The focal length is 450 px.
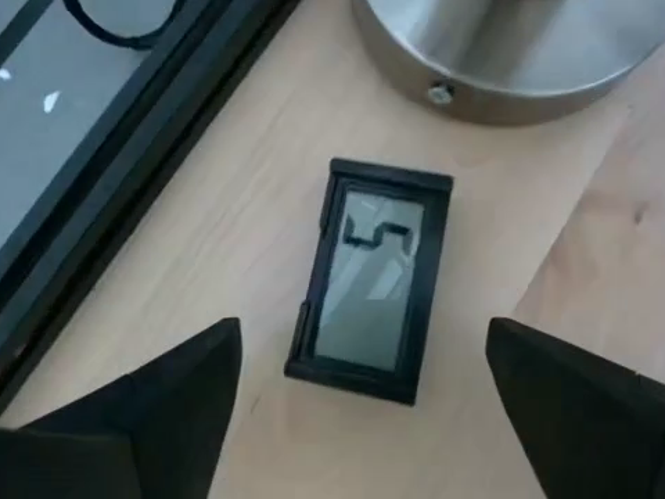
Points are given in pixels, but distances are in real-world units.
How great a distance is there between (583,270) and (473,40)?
0.228 ft

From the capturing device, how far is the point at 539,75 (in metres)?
0.12

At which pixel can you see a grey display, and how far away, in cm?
[369,282], 12.7 cm

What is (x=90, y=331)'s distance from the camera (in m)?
0.13

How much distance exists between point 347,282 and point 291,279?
16 mm

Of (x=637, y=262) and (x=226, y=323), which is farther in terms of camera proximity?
(x=637, y=262)

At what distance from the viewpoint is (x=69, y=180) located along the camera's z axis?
4.90 inches

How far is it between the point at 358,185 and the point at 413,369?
53 millimetres

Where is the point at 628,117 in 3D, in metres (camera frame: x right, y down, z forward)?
(0.087, -0.039, 0.133)

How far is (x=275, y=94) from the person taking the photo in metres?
0.14

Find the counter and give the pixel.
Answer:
(650, 250)

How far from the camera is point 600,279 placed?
125 mm

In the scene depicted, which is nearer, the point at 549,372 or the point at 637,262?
the point at 549,372

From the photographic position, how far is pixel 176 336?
131 mm

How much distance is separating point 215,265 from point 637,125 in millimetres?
131

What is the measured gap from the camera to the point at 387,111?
0.461ft

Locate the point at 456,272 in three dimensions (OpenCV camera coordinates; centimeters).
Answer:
(3.5, 0.7, 12.8)

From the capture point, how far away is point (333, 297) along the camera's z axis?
5.00 inches

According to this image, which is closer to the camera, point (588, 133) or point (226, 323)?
point (226, 323)
